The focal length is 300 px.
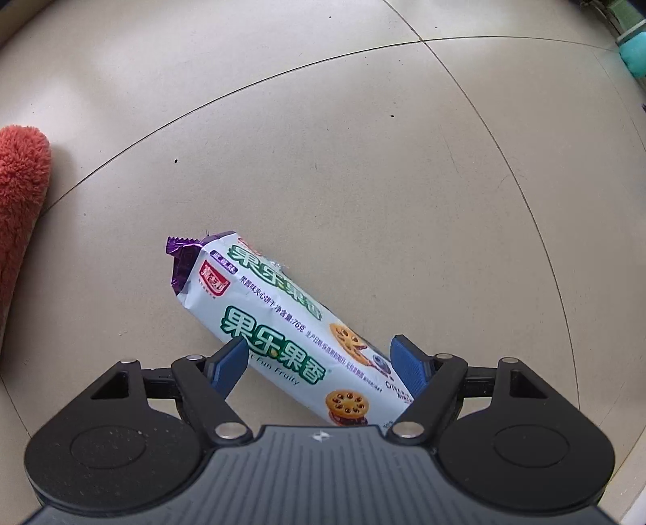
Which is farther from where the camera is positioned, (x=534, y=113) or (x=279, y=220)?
(x=534, y=113)

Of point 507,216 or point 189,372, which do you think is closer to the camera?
point 189,372

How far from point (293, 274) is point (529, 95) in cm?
37.6

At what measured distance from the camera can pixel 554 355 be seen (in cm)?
26.2

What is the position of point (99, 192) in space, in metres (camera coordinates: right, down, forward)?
(-0.196, -0.067, 0.210)

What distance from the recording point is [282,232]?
230 mm

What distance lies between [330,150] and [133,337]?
22.4 centimetres

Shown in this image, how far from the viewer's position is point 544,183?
269 millimetres

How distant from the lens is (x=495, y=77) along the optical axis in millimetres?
268

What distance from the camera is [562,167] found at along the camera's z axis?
0.276m

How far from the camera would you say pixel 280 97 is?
0.768 ft

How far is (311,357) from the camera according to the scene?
0.166m

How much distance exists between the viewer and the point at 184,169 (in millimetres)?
222

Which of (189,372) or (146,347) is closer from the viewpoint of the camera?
(189,372)

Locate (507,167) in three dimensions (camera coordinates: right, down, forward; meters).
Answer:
(0.196, -0.106, 0.262)

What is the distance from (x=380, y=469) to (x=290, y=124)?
248mm
